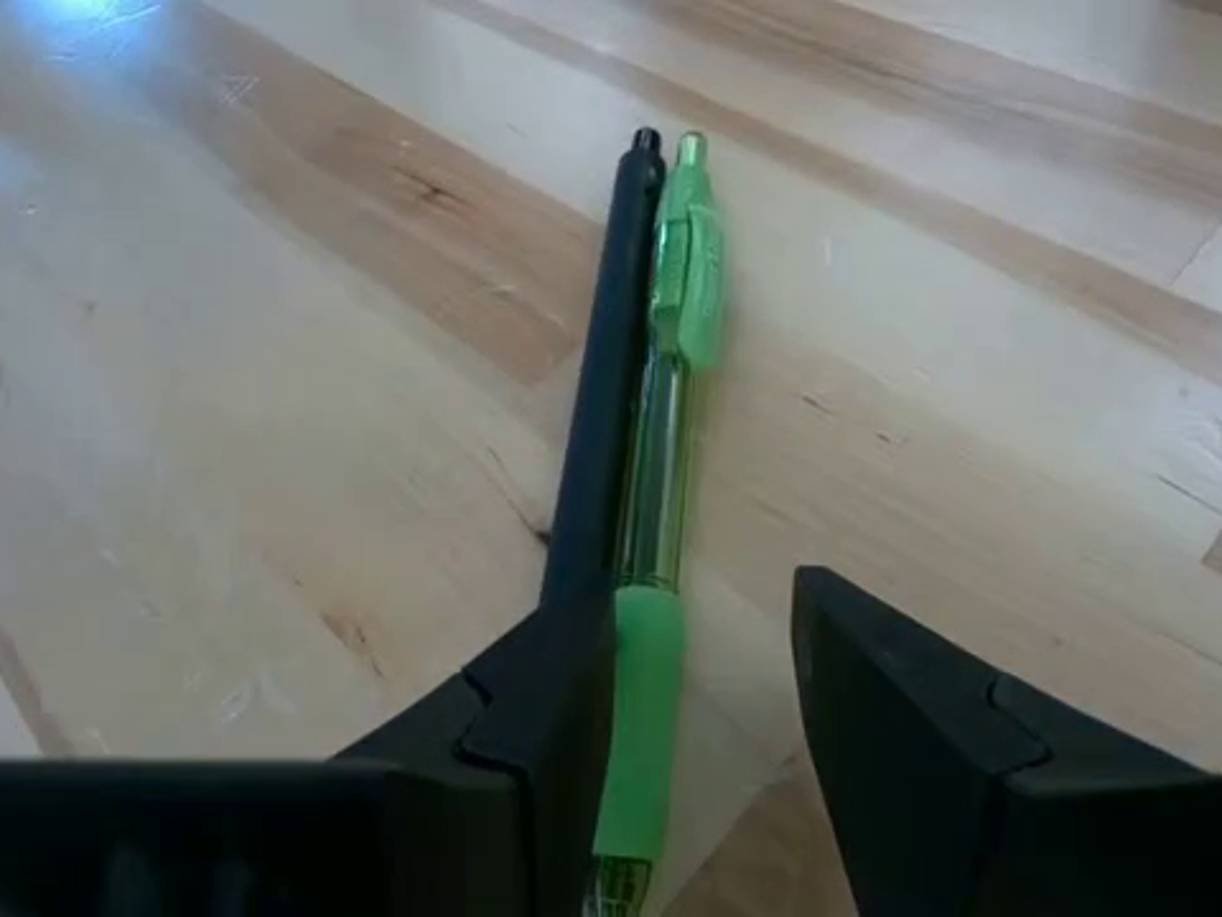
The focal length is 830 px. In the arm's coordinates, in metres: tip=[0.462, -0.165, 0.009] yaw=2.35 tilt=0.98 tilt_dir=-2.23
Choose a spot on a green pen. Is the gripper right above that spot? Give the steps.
Green pen: pixel (668, 459)
Where the gripper would land: (719, 637)
Offset right in the image ≈ -0.005 m
Offset up in the image ≈ 0.026 m
Image right, in the arm's axes = (cos(yaw), sin(yaw)) = (cos(2.35), sin(2.35)) = (-0.703, 0.711)
Image up, in the arm's axes = (-sin(yaw), cos(yaw)) = (-0.711, -0.703)
Move = offset right × image right + offset up × image up = -0.005 × (-0.703, 0.711) + 0.026 × (-0.711, -0.703) = (-0.015, -0.022) m
Target = tip + move = (0.462, -0.165) + (-0.015, -0.022) = (0.447, -0.187) m
Length of the move = √((-0.015)² + (-0.022)²) = 0.027 m
Lined up (within 0.02 m)? 0.027 ≥ 0.02, so no
